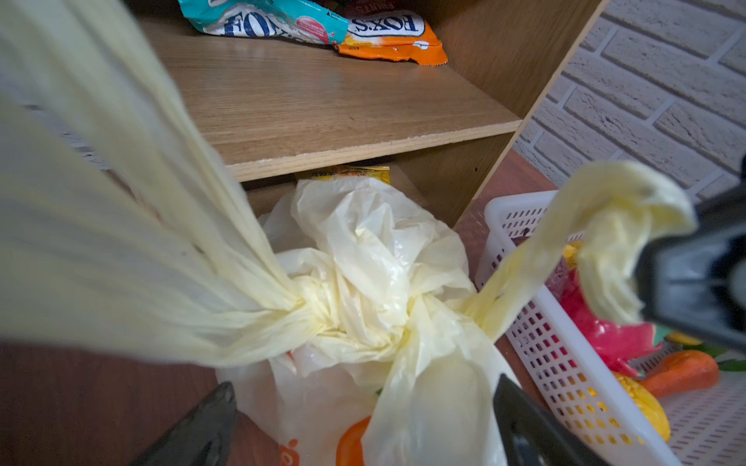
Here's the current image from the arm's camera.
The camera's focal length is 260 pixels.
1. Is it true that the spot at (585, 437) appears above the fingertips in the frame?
Nope.
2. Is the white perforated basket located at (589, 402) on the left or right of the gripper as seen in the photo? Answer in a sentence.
To line up with the white perforated basket, the gripper must shift right.
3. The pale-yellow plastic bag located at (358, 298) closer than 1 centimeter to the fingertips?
Nope
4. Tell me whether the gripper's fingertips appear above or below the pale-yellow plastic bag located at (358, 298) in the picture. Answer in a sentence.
The gripper's fingertips appear below the pale-yellow plastic bag located at (358, 298) in the picture.
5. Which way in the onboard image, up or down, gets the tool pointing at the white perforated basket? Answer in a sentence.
Judging by the wrist camera, the tool tip reaches alignment with the white perforated basket by moving down.
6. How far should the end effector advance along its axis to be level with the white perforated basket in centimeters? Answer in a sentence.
The forward distance from the fingertips along the approach axis to the white perforated basket is 7.2 centimeters.
